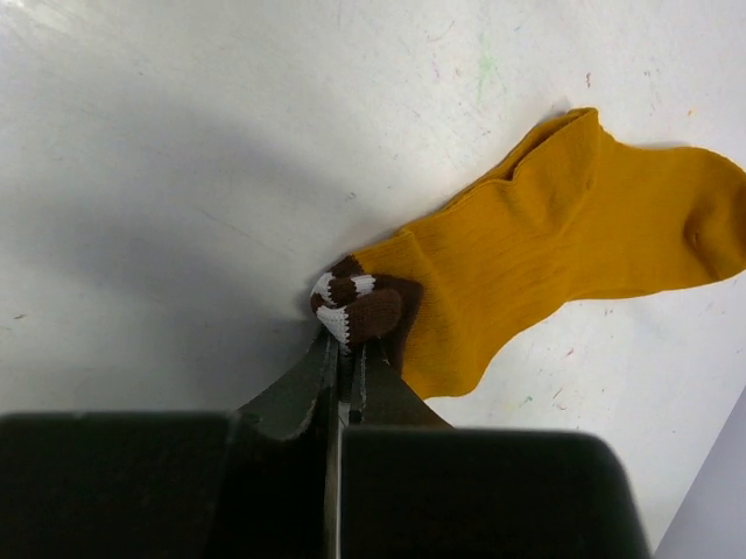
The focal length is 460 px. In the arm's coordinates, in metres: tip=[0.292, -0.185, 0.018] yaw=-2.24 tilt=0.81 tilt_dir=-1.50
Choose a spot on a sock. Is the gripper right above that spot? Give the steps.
Sock: pixel (584, 216)
Where the gripper would land: (337, 326)
Error right in the picture ≈ 0.127 m
Error up in the picture ≈ 0.024 m
Picture right, in the arm's axes = (cos(yaw), sin(yaw)) = (cos(-2.24), sin(-2.24)) = (-0.620, -0.784)
Picture up, in the arm's axes = (-sin(yaw), cos(yaw)) = (0.784, -0.620)
Move = error right · picture right + error up · picture up = 0.127 · (-0.620, -0.784) + 0.024 · (0.784, -0.620) = (-0.060, -0.114) m
Target = tip + move = (0.292, -0.185) + (-0.060, -0.114) = (0.232, -0.299) m
Length of the move = √((-0.060)² + (-0.114)²) = 0.129 m
Lined up (within 0.02 m)? 0.129 ≥ 0.02, so no
